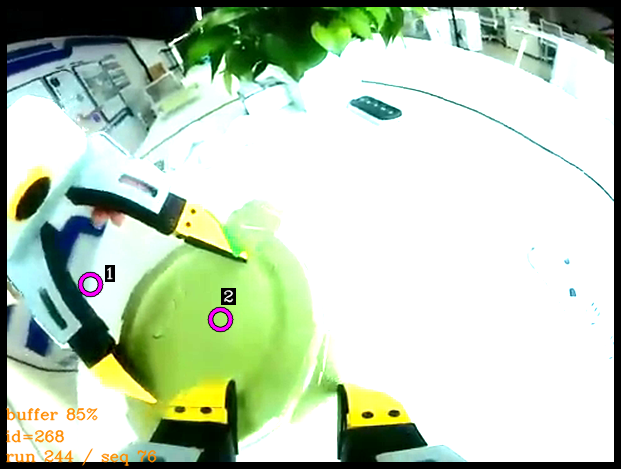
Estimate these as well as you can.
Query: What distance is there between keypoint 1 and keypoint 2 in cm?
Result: about 40 centimetres
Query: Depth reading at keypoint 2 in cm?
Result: about 16 centimetres
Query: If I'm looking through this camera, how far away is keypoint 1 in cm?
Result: about 35 centimetres
